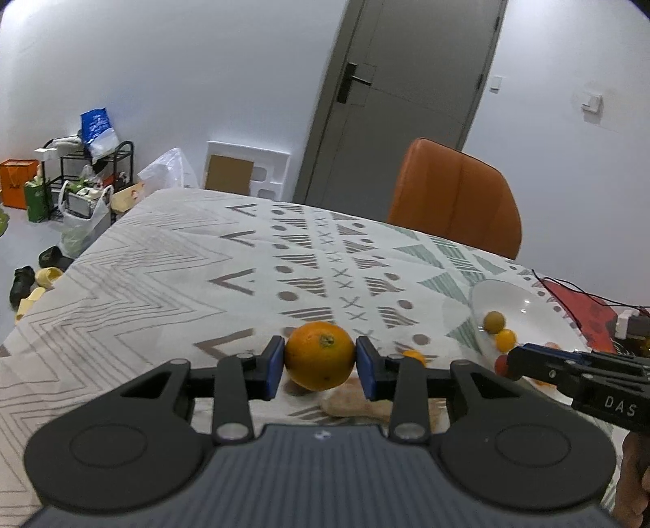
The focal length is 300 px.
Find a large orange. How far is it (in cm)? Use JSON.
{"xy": [319, 351], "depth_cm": 12.7}
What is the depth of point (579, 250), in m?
0.788
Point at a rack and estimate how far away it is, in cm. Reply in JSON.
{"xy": [122, 152], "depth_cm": 133.9}
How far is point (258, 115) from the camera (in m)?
1.422
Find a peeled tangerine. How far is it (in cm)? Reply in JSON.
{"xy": [492, 321], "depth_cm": 30.1}
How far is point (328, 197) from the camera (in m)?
1.705
